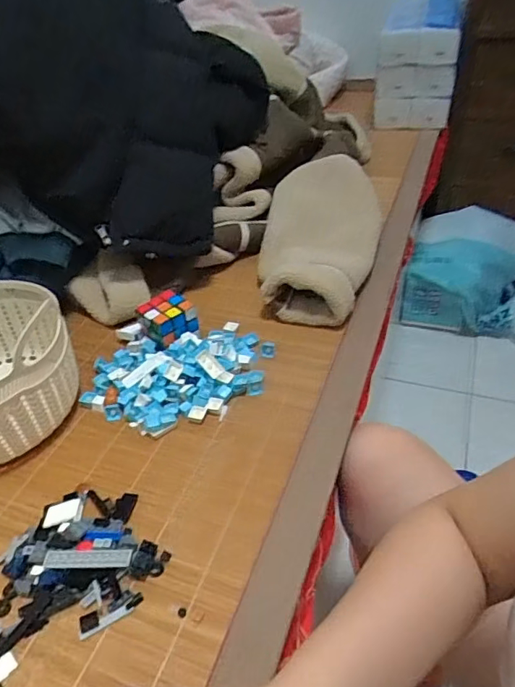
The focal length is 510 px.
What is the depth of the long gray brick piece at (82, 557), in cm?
46.6
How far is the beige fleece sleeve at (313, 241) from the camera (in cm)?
82.4
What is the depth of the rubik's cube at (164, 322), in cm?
69.8
